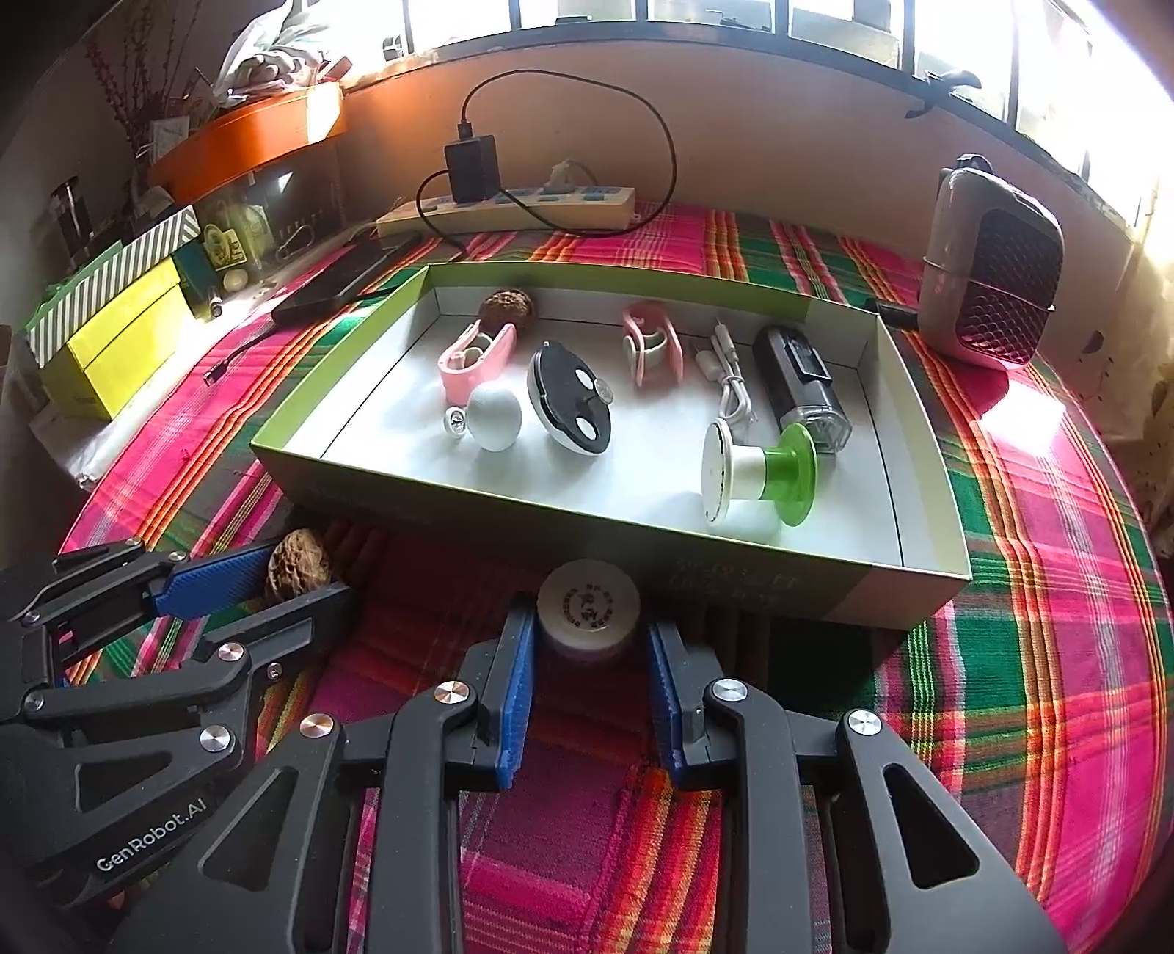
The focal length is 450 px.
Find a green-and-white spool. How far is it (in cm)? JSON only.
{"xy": [759, 474], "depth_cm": 12.7}
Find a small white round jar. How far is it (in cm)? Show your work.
Position in the image: (587, 610)
Opposite edges: (536, 610), (640, 610)
Span in the image = 640 − 536 = 104 px
Real span ≈ 2.6 cm
Distance from the camera = focal length × real span / span in the image = 450 × 2.6 / 104 = 11.2 cm
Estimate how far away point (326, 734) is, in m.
0.062
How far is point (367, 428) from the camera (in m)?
0.183
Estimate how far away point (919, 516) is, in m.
0.126
